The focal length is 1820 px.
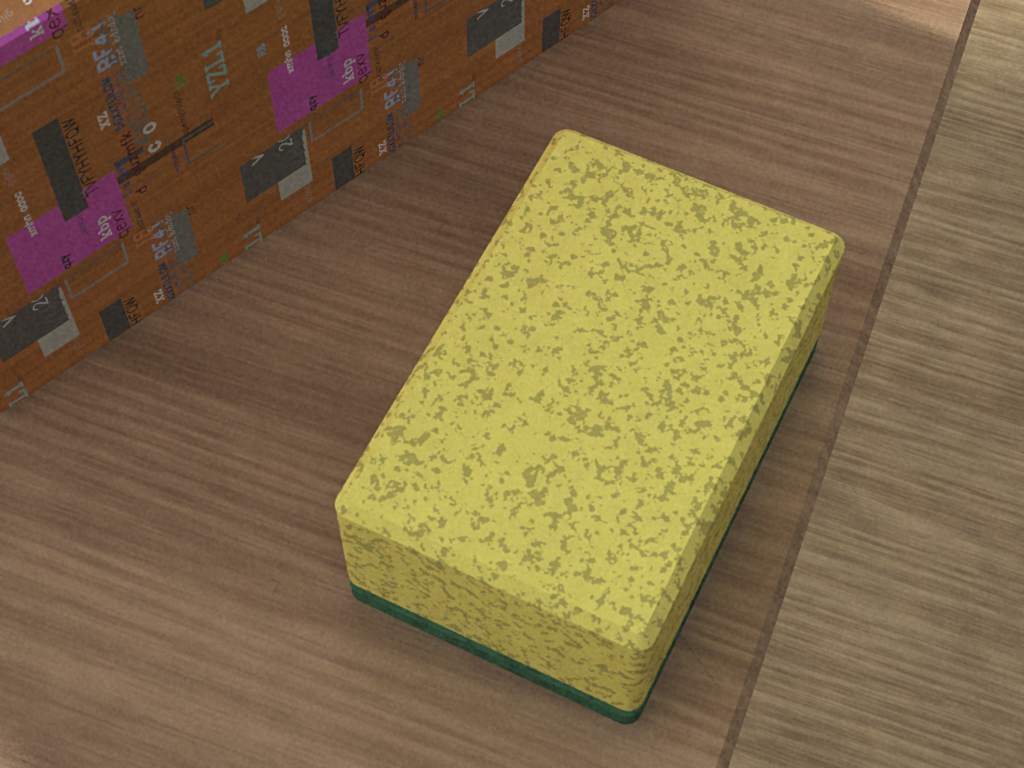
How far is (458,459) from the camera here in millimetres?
297

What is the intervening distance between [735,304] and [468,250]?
0.070 metres

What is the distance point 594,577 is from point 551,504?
1.4cm

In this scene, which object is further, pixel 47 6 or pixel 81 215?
pixel 81 215

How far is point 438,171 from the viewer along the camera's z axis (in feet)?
1.220

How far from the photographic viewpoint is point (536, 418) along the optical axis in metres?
0.301

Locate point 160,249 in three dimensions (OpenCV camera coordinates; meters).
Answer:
(-0.066, -0.025, 0.341)

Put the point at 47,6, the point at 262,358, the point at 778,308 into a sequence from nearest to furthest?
the point at 47,6, the point at 778,308, the point at 262,358

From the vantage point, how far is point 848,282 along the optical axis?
35.9 centimetres

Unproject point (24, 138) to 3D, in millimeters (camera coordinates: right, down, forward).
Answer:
(-79, -40, 293)

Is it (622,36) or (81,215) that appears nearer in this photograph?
(81,215)

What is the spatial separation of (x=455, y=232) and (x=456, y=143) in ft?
0.073

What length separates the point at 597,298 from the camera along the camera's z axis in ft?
1.024

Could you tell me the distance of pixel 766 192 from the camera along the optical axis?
0.369 metres

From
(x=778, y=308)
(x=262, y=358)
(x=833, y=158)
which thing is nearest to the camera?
(x=778, y=308)

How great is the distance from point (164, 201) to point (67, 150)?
0.102ft

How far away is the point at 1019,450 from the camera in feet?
3.952

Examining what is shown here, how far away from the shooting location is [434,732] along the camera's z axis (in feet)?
1.028

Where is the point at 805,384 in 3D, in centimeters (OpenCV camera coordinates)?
(5.6, 0.0, 34.7)

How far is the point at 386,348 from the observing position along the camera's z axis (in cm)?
35.1

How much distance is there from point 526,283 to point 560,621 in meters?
0.061

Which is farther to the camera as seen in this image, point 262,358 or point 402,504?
point 262,358

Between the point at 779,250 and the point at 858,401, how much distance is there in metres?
0.925
